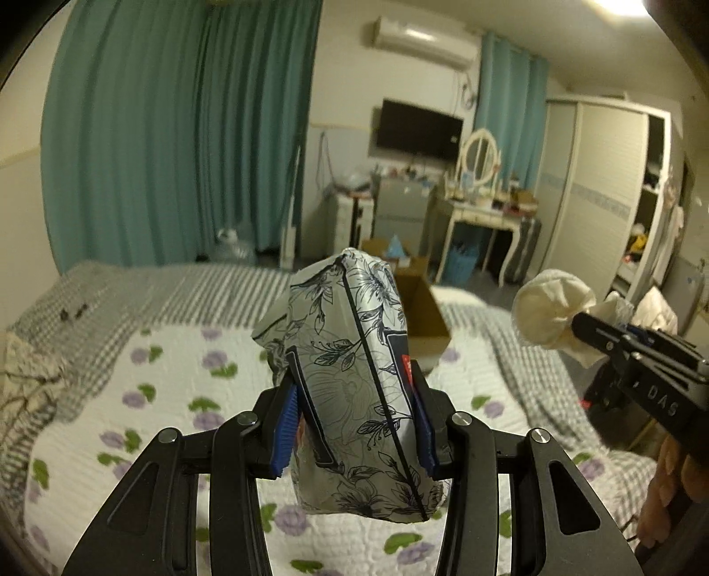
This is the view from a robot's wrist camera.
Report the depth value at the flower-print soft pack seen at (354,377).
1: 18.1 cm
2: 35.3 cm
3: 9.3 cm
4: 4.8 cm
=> 3
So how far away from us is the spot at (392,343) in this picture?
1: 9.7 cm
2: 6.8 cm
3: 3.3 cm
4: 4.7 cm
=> 1
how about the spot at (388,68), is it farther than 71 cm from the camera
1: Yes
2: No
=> 1
